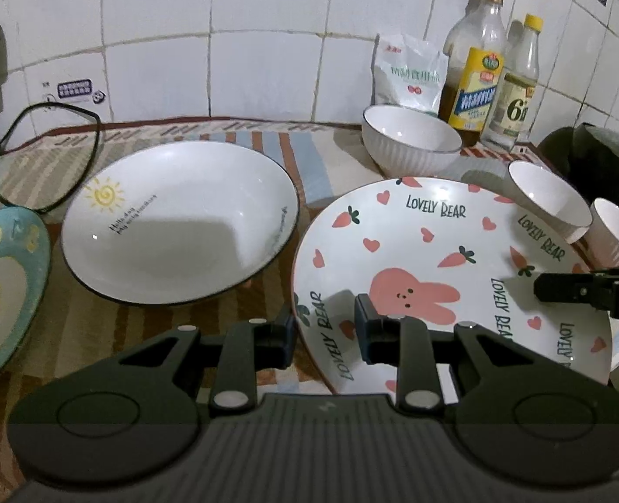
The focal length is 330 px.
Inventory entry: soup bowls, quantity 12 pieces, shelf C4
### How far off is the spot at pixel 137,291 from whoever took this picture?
20.3 centimeters.

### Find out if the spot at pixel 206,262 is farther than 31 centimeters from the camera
nope

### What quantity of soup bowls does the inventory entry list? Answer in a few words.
12 pieces

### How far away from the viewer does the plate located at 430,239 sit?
Around 21.8 centimeters.

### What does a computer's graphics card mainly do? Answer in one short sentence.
It produces the images shown on the screen.

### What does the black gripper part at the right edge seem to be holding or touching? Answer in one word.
Plate

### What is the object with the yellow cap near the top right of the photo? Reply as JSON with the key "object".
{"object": "bottle"}

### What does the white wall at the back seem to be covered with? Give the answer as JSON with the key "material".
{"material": "ceramic tile"}

